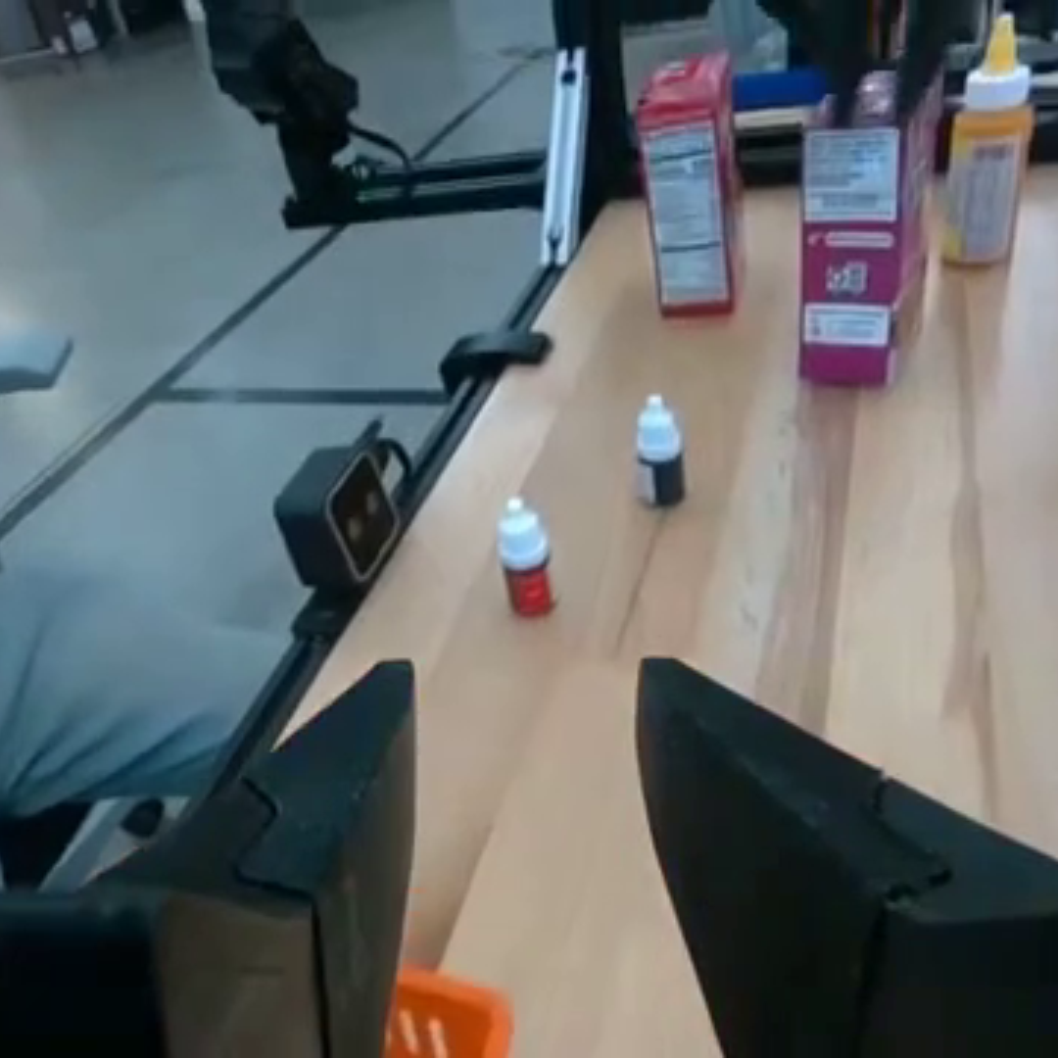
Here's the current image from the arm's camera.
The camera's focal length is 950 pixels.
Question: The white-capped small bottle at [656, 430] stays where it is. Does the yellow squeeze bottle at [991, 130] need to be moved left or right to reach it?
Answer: left

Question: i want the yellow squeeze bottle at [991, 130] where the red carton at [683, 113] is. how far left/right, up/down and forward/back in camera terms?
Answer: left by 6.1in, up by 0.3in, forward by 0.0in

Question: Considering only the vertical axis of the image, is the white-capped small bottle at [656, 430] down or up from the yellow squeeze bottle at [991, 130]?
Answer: down

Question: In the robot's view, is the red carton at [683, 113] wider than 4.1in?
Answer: no

